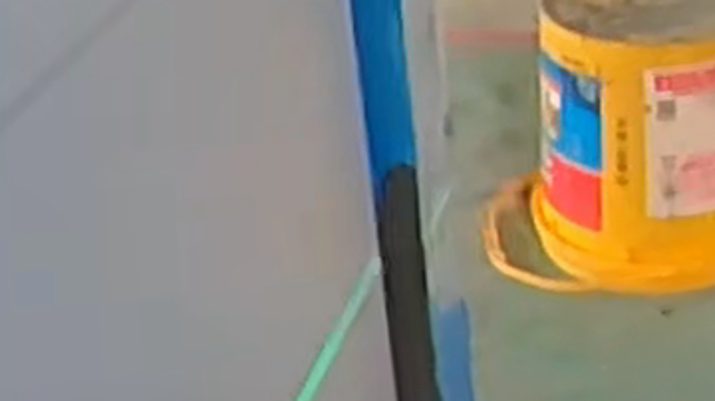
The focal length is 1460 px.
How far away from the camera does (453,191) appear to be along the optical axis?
1.336 meters

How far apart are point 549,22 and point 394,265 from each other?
581 millimetres

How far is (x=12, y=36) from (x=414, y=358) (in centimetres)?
57.0

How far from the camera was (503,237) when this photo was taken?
195.3 cm

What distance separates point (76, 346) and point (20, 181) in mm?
106

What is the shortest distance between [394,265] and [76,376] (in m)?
0.437

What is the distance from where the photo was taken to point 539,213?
73.43 inches

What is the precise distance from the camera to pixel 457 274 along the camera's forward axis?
1384 millimetres

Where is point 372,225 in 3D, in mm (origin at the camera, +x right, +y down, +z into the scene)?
(13, 21, 1244)

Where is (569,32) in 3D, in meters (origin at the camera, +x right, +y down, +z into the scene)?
(0.252, -0.200, 1.732)

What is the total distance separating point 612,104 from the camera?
5.548ft

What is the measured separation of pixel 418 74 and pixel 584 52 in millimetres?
535

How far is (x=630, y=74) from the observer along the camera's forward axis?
166.5 centimetres

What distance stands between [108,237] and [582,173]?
37.17 inches

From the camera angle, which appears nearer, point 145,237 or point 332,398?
point 145,237

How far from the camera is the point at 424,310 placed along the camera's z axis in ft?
4.352

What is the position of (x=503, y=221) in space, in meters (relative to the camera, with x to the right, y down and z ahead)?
(0.197, 0.028, 1.967)

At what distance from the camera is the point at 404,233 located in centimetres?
128.3

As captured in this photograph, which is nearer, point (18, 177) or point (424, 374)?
point (18, 177)

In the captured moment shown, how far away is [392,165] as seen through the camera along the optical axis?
1.243 metres

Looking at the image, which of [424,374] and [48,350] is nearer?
[48,350]
